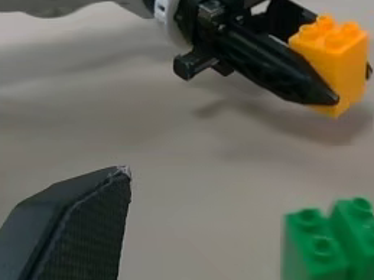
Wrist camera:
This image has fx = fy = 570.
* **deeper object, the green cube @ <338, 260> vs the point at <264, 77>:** The point at <264, 77>
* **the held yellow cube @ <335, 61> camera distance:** 27.6 centimeters
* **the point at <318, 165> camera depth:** 29.8 centimeters
